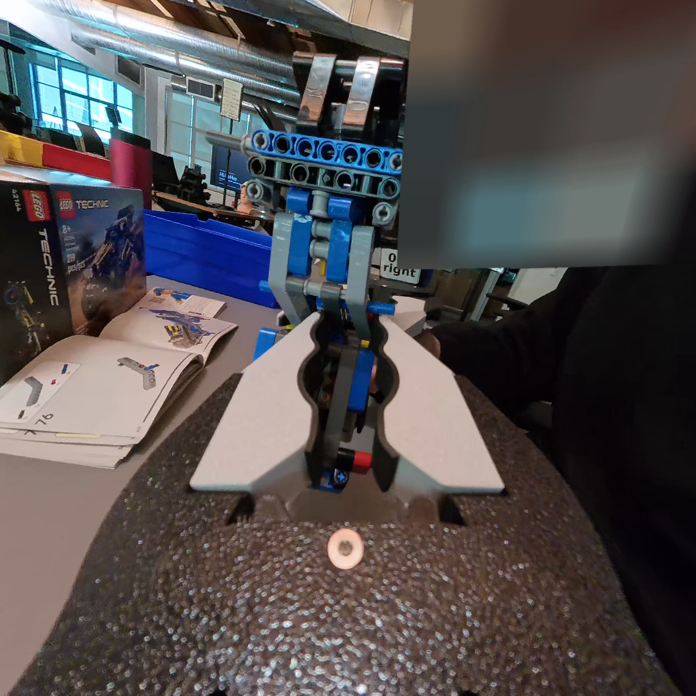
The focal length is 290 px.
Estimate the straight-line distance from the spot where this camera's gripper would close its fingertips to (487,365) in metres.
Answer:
0.253

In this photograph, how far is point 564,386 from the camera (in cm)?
28.0

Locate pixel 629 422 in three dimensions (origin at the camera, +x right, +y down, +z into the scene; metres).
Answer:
(0.211, 0.056, 0.219)

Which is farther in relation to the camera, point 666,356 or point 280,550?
point 666,356

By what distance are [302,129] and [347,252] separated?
46 mm

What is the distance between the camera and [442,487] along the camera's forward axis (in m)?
0.063

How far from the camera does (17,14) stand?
4.551 metres

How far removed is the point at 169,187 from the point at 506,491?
13.504 ft

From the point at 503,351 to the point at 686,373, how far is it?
0.158m

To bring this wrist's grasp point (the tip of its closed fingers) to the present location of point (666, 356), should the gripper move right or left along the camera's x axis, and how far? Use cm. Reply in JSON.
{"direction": "right", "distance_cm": 22.9}

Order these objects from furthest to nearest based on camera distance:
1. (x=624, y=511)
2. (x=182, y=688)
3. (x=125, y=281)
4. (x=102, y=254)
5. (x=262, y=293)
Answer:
(x=262, y=293) → (x=125, y=281) → (x=102, y=254) → (x=624, y=511) → (x=182, y=688)

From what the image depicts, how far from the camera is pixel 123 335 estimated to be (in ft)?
0.976

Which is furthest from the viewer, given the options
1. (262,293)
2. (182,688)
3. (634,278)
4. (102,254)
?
(262,293)

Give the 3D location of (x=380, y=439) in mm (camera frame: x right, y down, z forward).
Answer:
(8, 23, 74)

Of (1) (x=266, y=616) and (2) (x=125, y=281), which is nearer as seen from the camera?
(1) (x=266, y=616)

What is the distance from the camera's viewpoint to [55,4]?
4.610m

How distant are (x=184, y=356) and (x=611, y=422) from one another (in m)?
0.364

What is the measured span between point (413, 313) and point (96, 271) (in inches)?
12.07

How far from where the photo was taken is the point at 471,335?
35.0cm

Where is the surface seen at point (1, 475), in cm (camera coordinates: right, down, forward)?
(-19.1, 7.0, 16.1)

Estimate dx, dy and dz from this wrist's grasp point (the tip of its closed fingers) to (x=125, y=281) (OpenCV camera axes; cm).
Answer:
(-26.6, -6.5, 19.6)

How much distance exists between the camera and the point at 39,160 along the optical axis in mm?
1396

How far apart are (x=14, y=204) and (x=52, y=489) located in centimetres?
18.1

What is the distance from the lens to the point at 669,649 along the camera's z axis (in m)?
0.164

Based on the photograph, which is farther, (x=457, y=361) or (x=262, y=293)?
(x=262, y=293)

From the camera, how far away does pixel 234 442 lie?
73 millimetres

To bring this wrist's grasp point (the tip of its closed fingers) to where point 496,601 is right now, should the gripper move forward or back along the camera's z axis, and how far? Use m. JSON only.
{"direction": "back", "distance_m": 0.109}
